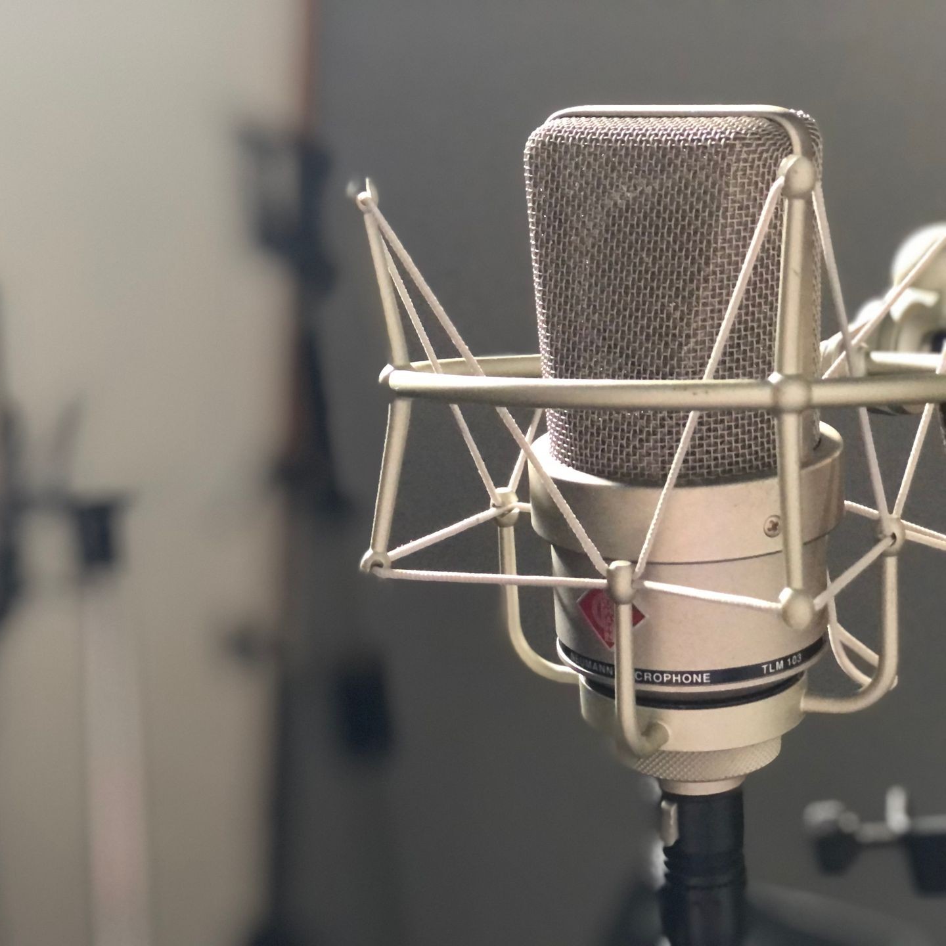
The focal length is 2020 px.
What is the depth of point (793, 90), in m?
0.63
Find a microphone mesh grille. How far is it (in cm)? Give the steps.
Pixel: (656, 280)
Endpoints: (648, 119), (663, 479)
Size in the image = √((663 - 648)² + (479 - 119)²) = 360 px
Real size ≈ 7.7 cm
Depth = focal length × real size / size in the image = 2020 × 7.7 / 360 = 43.2 cm
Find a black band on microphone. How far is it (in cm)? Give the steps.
Pixel: (695, 675)
Endpoints: (569, 662), (821, 647)
Size in the image = √((821 - 569)² + (662 - 647)²) = 252 px
Real size ≈ 5.4 cm
Depth = focal length × real size / size in the image = 2020 × 5.4 / 252 = 43.3 cm
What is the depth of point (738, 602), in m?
0.42
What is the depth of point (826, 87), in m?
0.63
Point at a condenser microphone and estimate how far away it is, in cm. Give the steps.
Pixel: (611, 467)
Endpoints: (651, 119), (707, 789)
Size in the image = √((707 - 651)² + (789 - 119)²) = 672 px
Real size ≈ 14.4 cm
Depth = focal length × real size / size in the image = 2020 × 14.4 / 672 = 43.3 cm
